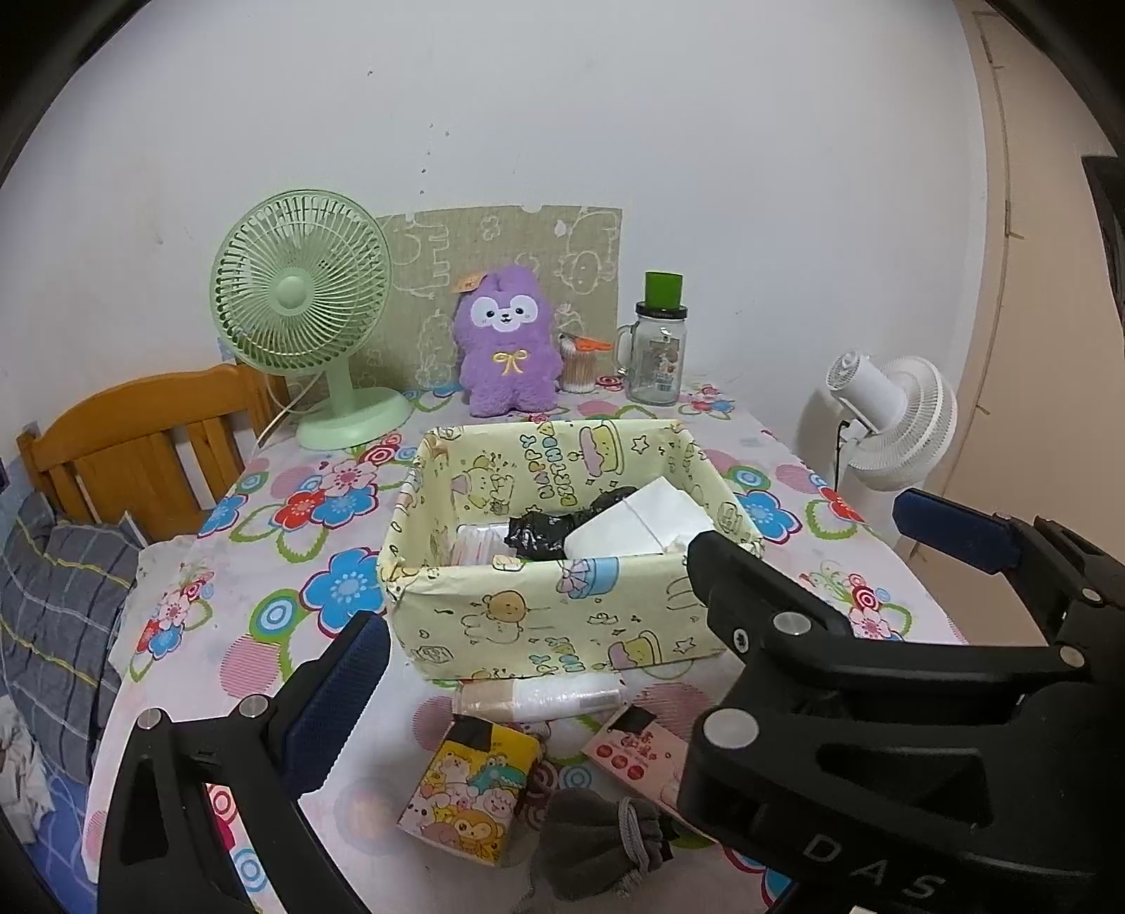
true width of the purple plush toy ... 12 centimetres
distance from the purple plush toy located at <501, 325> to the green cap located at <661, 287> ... 22 centimetres
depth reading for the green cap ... 51 centimetres
